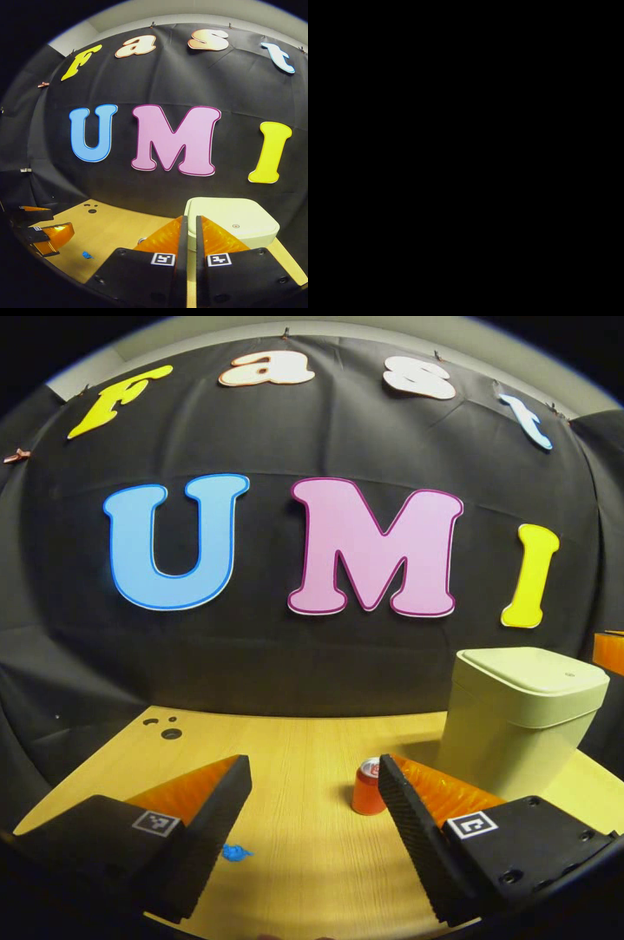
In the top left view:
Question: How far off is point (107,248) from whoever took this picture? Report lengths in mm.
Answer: Estimated at 411 mm.

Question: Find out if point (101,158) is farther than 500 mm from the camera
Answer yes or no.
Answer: yes

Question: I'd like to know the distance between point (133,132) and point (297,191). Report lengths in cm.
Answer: ~84.2 cm

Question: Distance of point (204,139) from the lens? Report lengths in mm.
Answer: That's 479 mm.

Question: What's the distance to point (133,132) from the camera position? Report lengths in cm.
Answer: I'd say 56.5 cm.

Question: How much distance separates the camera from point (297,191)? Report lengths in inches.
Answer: Roughly 14.2 in from the viewpoint.

